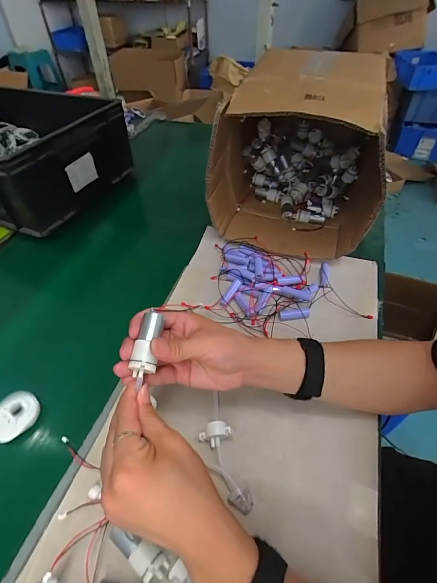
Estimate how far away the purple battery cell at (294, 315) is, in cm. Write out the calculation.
Edge pixels: (278, 315), (310, 312)
True size ≈ 5.0 cm
Size in the image = √((310 - 278)² + (315 - 312)²) = 32 px
Focal length ≈ 320 px
Depth = focal length × true size / size in the image = 320 × 5.0 / 32 = 50.0 cm
